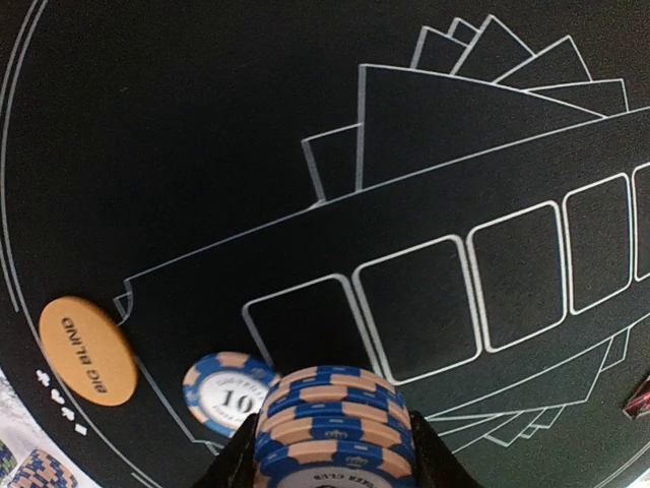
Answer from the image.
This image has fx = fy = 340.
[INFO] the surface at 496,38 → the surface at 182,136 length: 0.094 m
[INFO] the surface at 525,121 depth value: 0.084 m
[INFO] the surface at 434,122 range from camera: 0.085 m
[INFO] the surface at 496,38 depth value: 0.077 m
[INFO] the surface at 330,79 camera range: 0.082 m
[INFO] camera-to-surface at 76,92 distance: 0.081 m
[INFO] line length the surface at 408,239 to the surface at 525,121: 0.050 m
